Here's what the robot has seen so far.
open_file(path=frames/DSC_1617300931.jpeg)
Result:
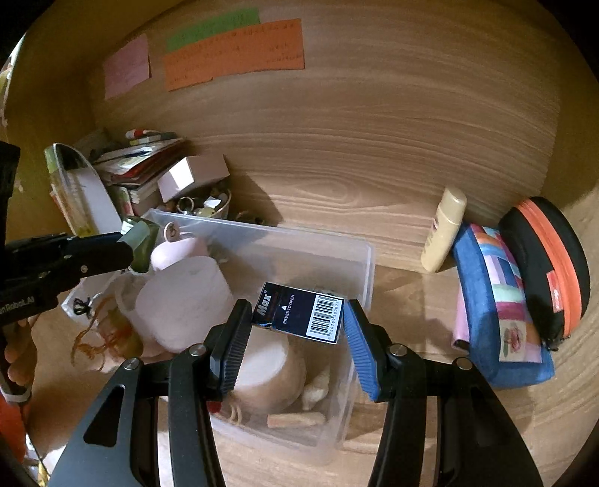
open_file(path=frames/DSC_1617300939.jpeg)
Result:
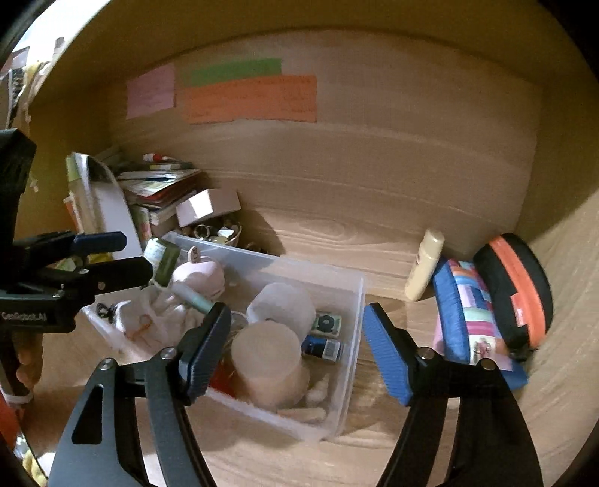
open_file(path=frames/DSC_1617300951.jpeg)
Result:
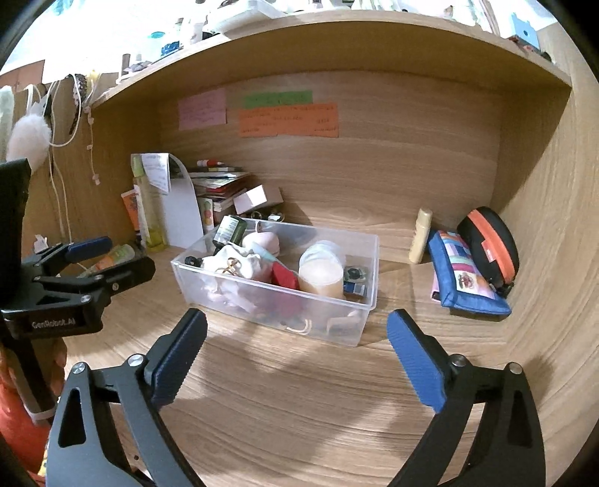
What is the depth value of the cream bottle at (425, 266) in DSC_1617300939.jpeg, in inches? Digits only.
10.1
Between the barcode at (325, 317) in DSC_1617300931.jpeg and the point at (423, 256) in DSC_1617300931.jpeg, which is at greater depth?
point at (423, 256) in DSC_1617300931.jpeg
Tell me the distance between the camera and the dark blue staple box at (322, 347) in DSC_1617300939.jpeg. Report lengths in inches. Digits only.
9.1
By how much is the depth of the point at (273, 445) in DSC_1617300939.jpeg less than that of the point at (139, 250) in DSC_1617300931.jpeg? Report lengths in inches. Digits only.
1.8
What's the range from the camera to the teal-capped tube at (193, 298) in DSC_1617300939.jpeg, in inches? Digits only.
8.1
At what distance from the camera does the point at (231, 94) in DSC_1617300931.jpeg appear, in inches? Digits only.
9.1
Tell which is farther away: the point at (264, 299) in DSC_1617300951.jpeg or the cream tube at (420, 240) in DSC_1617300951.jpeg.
cream tube at (420, 240) in DSC_1617300951.jpeg
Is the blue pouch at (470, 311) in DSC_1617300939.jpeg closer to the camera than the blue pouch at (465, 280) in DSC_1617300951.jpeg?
Yes
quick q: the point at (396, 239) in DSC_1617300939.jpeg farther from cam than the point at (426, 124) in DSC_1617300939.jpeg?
Yes
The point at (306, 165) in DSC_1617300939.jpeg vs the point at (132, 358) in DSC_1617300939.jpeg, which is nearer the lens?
point at (132, 358) in DSC_1617300939.jpeg
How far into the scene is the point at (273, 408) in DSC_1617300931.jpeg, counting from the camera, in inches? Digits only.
5.5
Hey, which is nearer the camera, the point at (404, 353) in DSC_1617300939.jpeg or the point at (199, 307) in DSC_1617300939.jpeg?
point at (404, 353) in DSC_1617300939.jpeg
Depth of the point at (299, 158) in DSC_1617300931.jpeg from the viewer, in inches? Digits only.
10.5
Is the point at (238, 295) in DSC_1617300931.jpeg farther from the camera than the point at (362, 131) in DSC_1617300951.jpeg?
No
